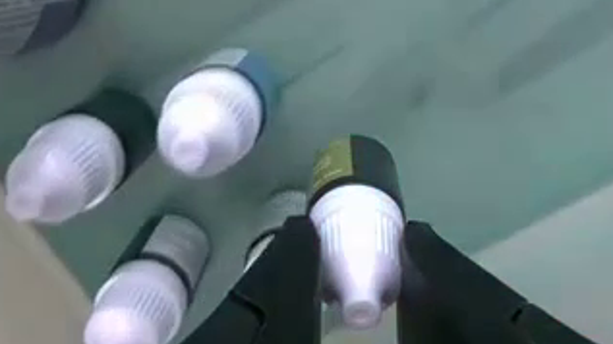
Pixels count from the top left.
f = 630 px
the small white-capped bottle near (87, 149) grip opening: 0.017 m
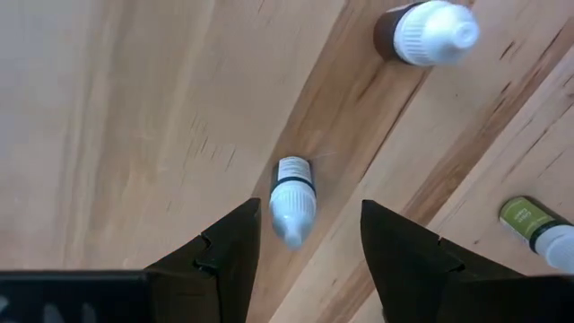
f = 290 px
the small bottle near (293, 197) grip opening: 0.017 m
